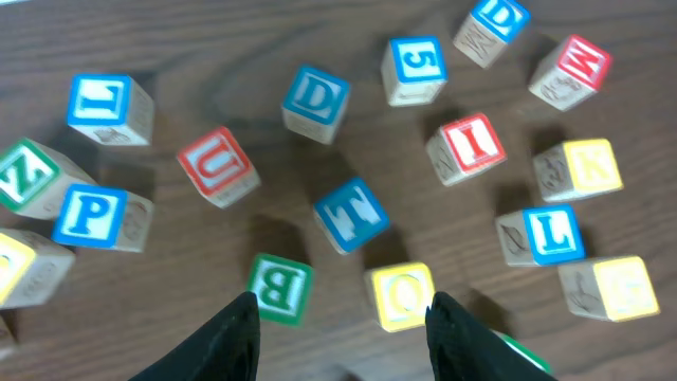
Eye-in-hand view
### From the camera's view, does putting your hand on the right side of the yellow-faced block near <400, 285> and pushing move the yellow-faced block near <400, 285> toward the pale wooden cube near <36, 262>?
Yes

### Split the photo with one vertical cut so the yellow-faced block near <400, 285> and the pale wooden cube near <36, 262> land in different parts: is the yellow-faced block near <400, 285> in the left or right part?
Right

